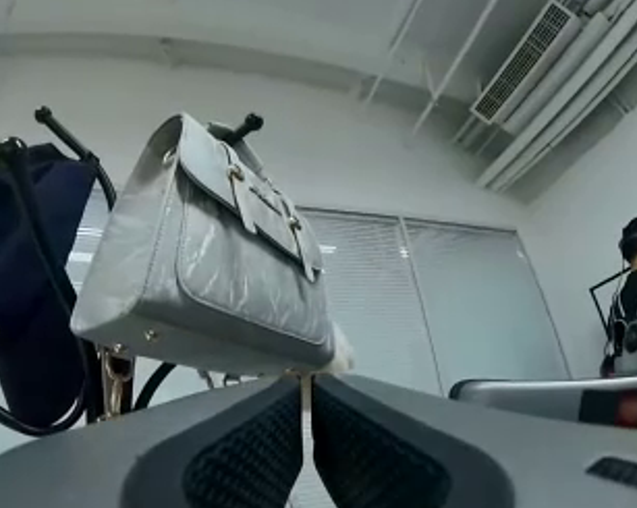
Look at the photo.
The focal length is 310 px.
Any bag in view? yes
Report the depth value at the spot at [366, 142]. 213 cm
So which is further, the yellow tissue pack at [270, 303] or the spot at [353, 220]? not in the image
